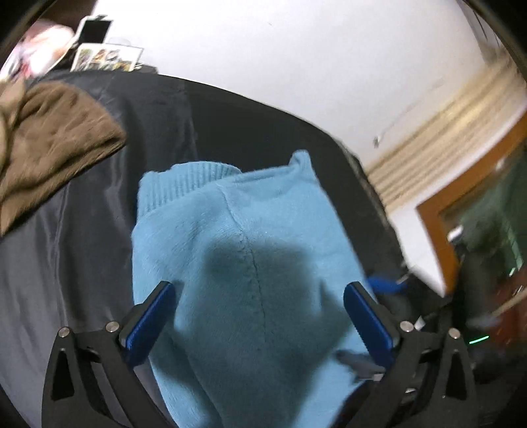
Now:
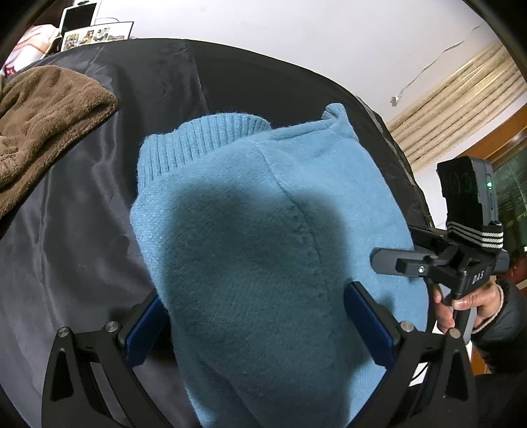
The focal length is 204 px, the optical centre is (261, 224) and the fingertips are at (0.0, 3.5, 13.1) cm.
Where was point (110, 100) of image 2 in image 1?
[120, 136]
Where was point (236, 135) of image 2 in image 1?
[212, 179]
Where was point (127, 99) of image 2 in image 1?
[133, 134]
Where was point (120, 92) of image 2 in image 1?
[127, 126]
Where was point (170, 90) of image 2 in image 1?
[167, 131]
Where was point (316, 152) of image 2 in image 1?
[273, 193]
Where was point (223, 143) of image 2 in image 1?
[201, 185]
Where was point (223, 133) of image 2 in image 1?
[201, 177]
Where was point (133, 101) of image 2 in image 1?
[137, 137]
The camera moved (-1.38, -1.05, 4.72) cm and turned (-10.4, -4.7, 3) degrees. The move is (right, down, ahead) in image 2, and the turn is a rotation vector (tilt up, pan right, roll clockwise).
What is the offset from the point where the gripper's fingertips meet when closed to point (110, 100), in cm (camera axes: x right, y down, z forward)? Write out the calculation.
Match in image 1: (120, 136)
Lens distortion: too large to triangulate
Depth ≈ 13.4 cm
Right of the camera ≈ -15.3 cm
Down from the camera ≈ -12.6 cm
Offset = (right, down, depth) - fingertips = (-15.3, -12.6, 13.4) - (0.0, 3.5, 13.1) = (-15.3, -16.1, 0.3) cm
Between the fingers? no
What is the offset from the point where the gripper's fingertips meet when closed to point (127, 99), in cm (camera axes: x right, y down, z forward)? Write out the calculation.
Match in image 1: (133, 134)
Lens distortion: too large to triangulate
Depth ≈ 15.8 cm
Right of the camera ≈ -15.0 cm
Down from the camera ≈ -14.0 cm
Offset = (right, down, depth) - fingertips = (-15.0, -14.0, 15.8) - (0.0, 3.5, 13.1) = (-15.0, -17.5, 2.7) cm
Between the fingers? no
